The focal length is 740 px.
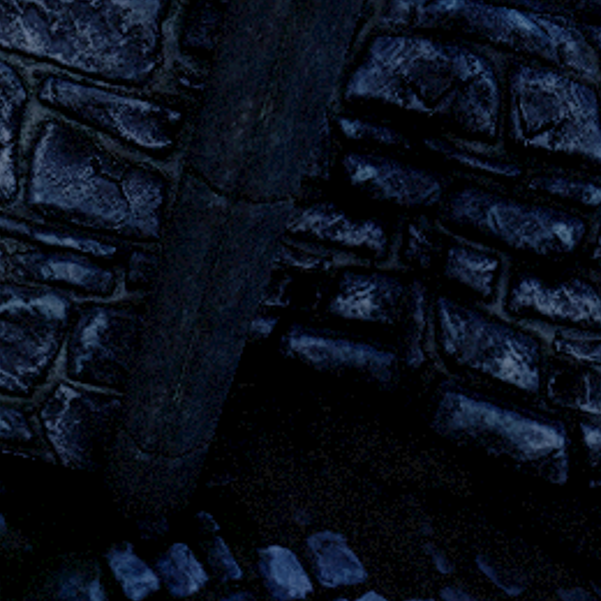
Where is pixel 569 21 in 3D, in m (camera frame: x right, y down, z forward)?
(1.70, -1.80, 4.79)

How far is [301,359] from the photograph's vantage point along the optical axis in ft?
17.7

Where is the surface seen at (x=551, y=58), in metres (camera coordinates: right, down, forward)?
(1.53, -1.51, 4.63)

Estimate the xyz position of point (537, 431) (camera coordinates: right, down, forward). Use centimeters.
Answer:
(152, 83, 506)

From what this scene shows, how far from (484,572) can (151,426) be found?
214cm

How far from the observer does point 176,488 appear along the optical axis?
3659 mm

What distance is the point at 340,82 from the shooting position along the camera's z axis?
15.8 ft

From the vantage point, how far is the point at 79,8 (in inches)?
105

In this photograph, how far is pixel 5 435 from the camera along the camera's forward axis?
3.67 meters

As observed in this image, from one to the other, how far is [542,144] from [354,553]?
2.66 m

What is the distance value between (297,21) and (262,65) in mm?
192

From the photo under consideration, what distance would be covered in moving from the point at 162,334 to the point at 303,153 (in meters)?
1.00

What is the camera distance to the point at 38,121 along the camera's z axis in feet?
9.42

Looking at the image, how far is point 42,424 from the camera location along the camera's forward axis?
11.9 feet

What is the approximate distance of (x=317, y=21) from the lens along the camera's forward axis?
253 centimetres

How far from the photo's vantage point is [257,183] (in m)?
2.81
